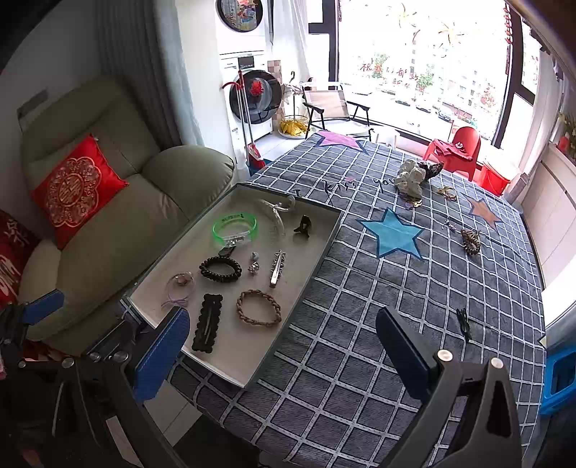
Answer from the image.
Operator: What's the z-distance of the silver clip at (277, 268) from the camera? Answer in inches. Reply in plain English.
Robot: Maybe 12.0 inches.
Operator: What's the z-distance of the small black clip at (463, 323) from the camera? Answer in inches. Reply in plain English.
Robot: Maybe 9.2 inches.
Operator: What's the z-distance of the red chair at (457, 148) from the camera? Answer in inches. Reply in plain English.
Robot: Maybe 50.0 inches.
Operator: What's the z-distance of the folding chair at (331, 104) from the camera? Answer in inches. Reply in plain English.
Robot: Maybe 60.4 inches.
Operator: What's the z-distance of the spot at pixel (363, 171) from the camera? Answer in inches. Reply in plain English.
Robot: Maybe 19.5 inches.
